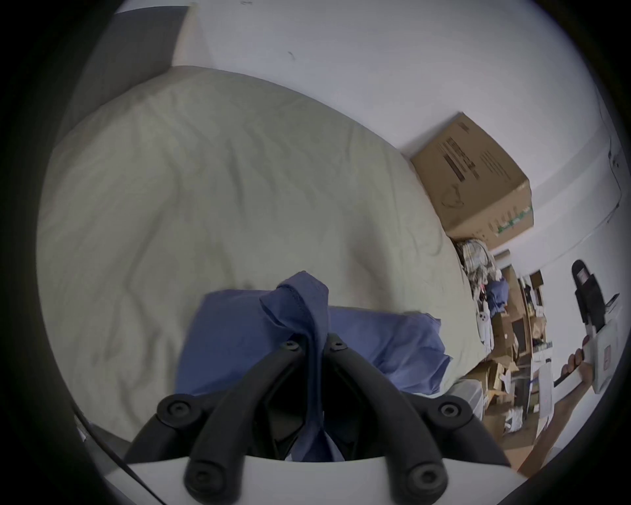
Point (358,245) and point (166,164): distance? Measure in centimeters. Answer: 40.1 cm
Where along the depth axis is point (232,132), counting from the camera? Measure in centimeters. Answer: 34.2 cm
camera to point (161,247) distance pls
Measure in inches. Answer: 7.5 in
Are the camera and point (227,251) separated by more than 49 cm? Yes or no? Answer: no
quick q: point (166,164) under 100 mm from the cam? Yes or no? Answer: no
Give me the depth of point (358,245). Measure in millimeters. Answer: 372 mm
